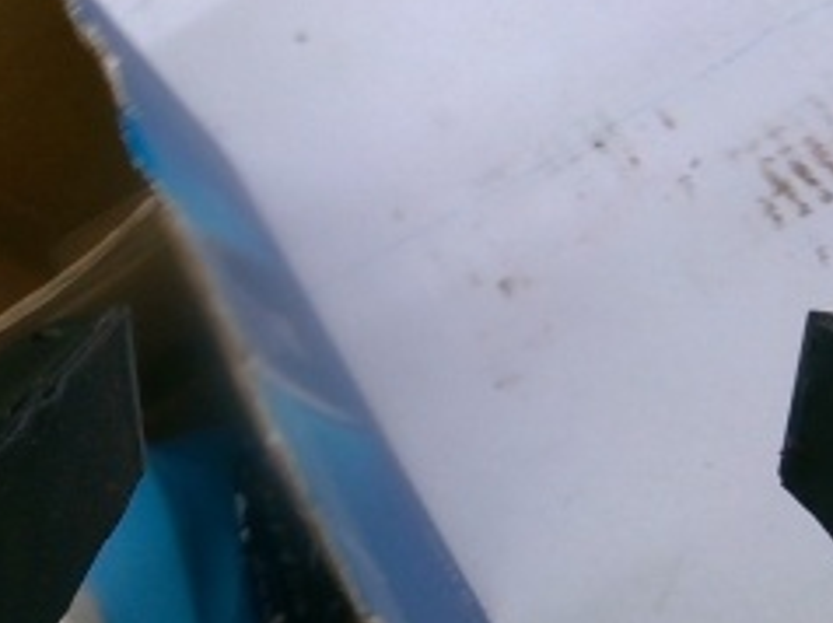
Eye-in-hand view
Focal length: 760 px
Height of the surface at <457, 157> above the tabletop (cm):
0
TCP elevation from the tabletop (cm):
21
